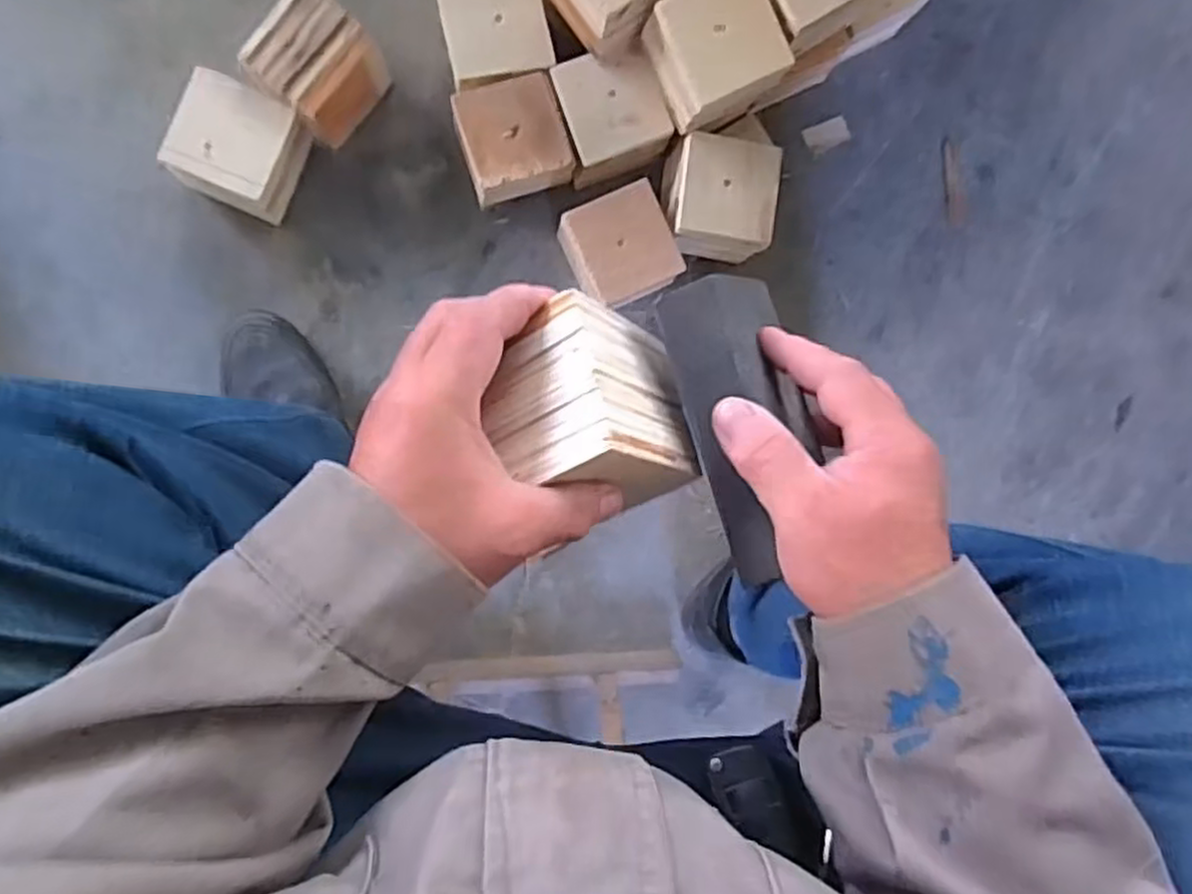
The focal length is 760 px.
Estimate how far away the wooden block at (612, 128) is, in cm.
73.3
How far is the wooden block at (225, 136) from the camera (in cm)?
69.9
